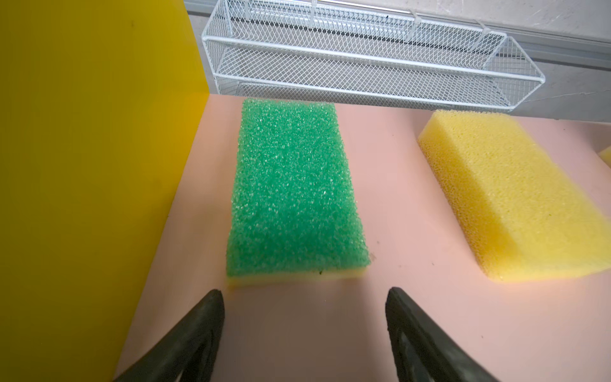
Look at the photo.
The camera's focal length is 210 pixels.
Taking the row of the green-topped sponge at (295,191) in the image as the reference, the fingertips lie below it.
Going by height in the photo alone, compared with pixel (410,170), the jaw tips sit lower.
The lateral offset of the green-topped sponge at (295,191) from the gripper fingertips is 5mm left.
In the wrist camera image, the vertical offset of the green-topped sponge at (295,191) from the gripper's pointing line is 33mm up.
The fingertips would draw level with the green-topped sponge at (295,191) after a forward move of 38mm.
